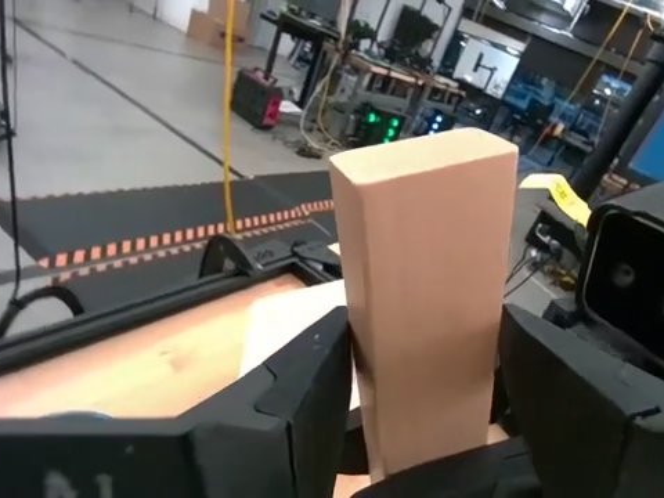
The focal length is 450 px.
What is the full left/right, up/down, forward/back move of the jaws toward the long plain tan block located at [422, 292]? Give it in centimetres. Left by 0.2 cm, up by 1.8 cm, back by 1.7 cm.
